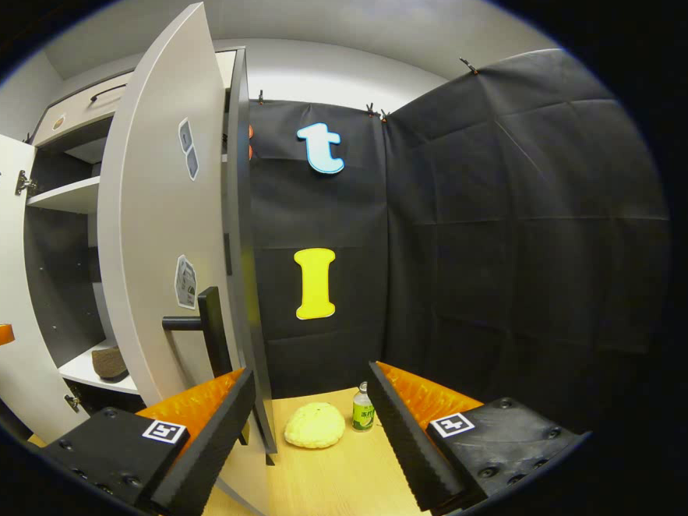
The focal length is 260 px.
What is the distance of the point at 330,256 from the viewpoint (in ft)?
3.50

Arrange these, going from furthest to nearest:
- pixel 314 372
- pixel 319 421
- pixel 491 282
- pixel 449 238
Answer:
pixel 314 372, pixel 449 238, pixel 491 282, pixel 319 421

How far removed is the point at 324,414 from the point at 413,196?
0.98m

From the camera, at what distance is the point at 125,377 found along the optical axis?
0.31 metres

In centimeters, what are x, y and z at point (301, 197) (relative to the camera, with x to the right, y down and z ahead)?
(-17.3, -28.6, 100.2)

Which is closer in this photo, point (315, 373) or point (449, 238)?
point (449, 238)

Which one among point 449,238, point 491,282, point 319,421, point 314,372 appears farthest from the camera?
point 314,372

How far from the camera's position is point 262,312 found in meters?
0.94

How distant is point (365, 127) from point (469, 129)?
1.994 ft

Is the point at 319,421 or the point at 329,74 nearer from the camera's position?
the point at 319,421

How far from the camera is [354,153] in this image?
110.6 cm

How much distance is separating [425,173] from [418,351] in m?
0.85

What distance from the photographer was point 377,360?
1.19 m

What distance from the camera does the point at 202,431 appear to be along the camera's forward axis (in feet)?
0.20

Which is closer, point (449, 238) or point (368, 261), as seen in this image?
point (449, 238)

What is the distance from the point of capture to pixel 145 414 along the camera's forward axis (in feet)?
0.19

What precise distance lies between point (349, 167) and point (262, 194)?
0.43 m

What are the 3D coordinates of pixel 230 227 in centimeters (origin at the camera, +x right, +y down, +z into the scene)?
(-15.6, -4.9, 31.7)

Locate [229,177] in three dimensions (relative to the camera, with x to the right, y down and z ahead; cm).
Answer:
(-15.7, -13.1, 30.8)

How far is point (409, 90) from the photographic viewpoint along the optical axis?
1281 mm

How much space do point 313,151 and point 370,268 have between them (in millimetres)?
651

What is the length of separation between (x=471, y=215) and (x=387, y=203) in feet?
1.59

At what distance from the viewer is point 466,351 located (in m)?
0.77
